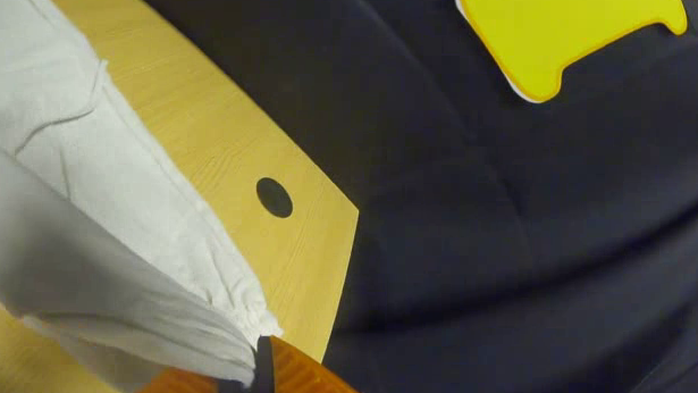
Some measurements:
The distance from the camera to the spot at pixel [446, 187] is 523mm.
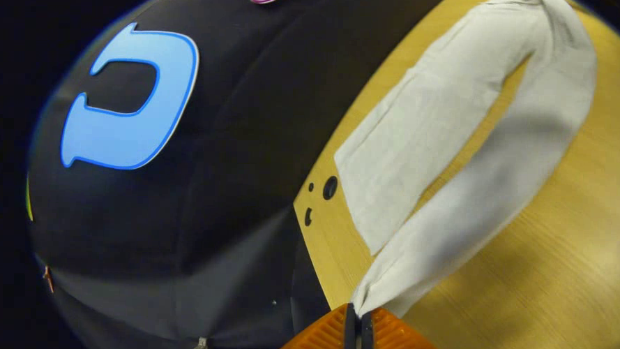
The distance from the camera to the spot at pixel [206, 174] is 445mm.
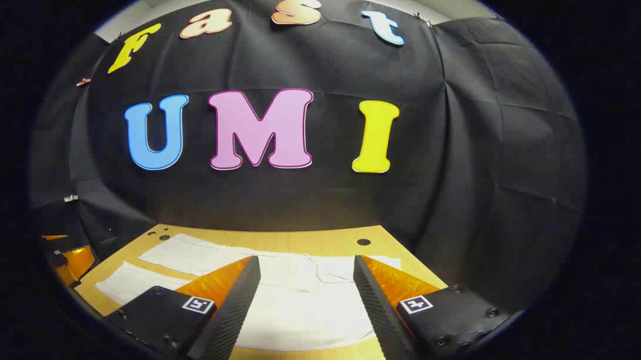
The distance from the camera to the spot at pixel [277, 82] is 566mm.
